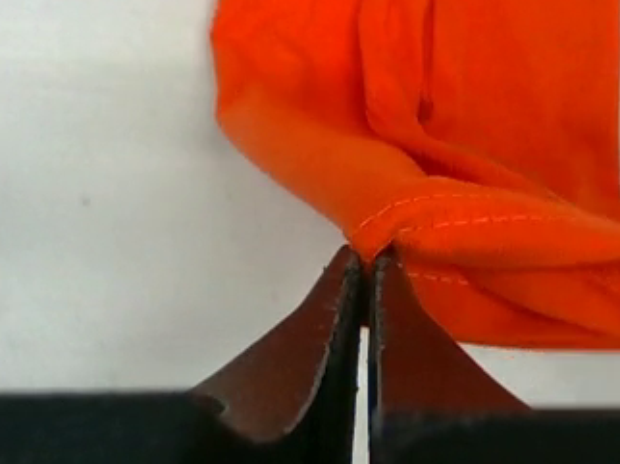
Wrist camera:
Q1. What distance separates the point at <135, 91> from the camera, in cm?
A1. 33.7

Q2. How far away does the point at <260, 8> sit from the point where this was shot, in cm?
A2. 33.5

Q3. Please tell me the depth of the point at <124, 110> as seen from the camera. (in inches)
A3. 13.3

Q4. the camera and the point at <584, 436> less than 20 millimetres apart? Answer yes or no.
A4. no

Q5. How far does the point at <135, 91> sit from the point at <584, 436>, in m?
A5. 0.325

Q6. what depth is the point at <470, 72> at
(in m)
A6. 0.344

